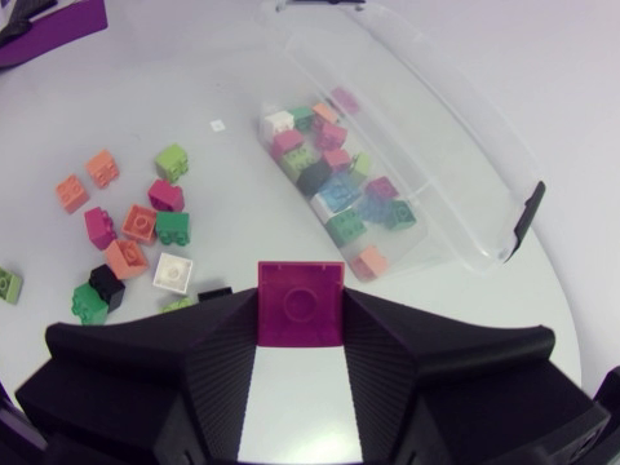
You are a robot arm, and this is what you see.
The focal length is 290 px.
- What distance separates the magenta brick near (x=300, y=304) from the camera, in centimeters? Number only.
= 10.1
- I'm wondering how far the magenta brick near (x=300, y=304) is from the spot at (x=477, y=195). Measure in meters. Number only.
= 0.287
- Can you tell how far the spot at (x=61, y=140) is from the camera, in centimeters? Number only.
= 26.8
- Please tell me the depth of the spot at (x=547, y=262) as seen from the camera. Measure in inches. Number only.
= 17.9
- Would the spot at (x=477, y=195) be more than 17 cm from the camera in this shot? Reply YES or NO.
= YES
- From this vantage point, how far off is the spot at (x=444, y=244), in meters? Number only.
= 0.181
